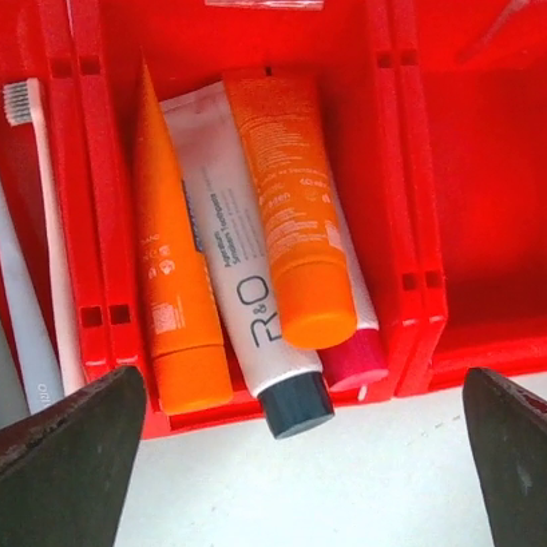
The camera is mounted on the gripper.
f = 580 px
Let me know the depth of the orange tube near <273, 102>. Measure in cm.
About 26.0 centimeters.
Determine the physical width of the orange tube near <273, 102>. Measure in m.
About 0.029 meters.
